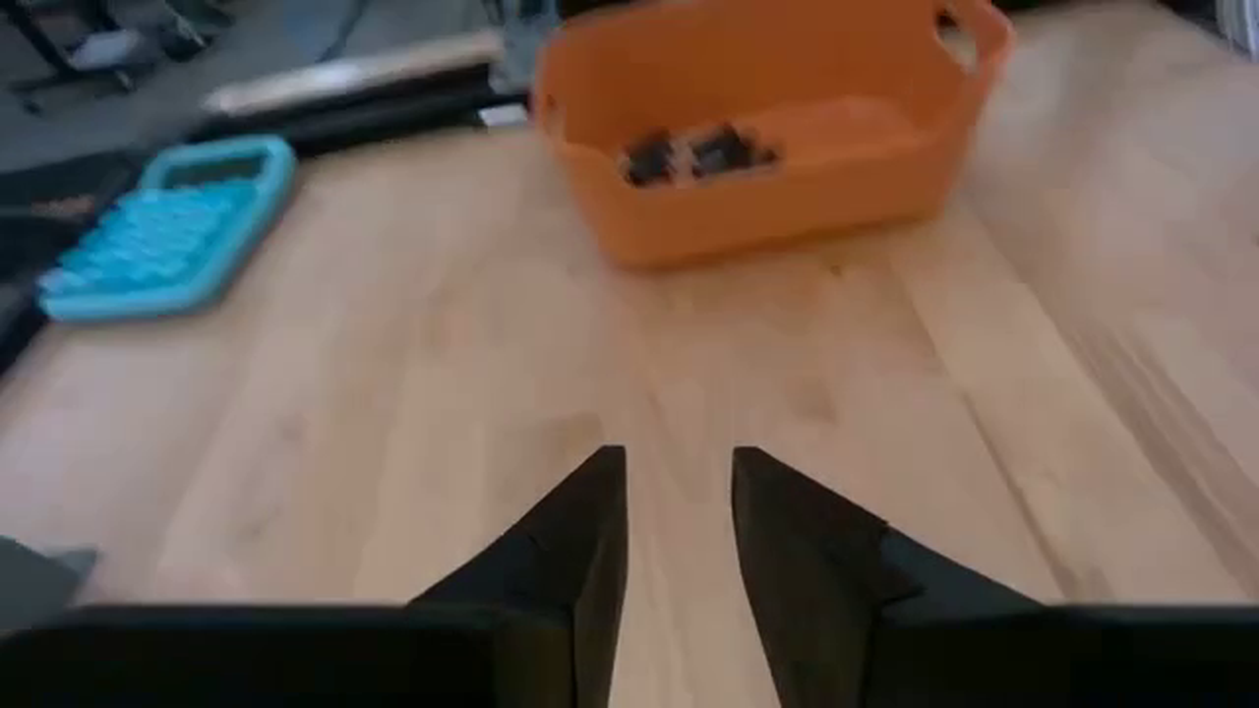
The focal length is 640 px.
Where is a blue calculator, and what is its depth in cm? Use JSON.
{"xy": [154, 262], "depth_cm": 36.5}
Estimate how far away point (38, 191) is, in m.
2.688
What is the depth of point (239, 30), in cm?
366.8
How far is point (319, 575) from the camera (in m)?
0.239
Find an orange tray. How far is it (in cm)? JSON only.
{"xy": [829, 75], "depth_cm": 35.9}
